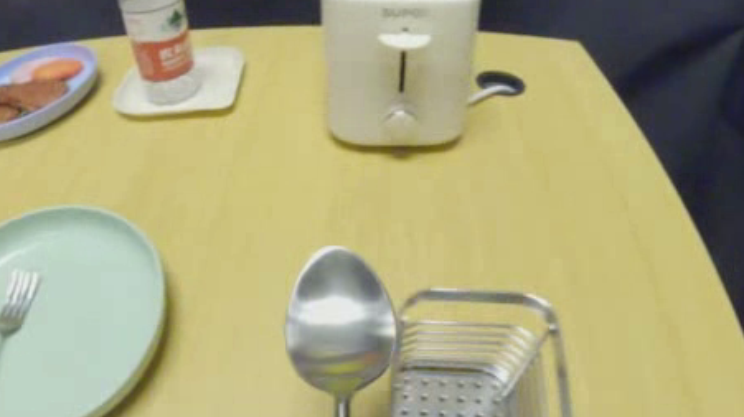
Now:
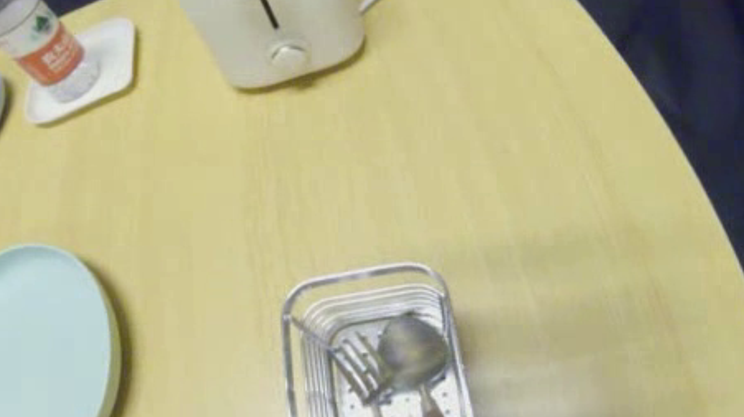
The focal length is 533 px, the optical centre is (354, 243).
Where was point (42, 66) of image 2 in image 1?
[155, 59]
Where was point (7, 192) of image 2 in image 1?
[69, 165]
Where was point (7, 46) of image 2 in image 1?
[134, 27]
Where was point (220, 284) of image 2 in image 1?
[279, 304]
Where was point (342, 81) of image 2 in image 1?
[435, 161]
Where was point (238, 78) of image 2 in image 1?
[341, 130]
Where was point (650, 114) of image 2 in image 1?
[695, 245]
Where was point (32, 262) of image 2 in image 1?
[89, 226]
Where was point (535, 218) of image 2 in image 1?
[590, 309]
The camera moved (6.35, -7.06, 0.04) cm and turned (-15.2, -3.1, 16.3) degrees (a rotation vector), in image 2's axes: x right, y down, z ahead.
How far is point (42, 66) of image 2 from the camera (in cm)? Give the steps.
In image 1: (155, 59)
Lens distortion: too large to triangulate
Estimated depth ≈ 43.0 cm
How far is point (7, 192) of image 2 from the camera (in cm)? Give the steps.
In image 1: (69, 165)
Lens distortion: too large to triangulate
Estimated depth ≈ 45.6 cm
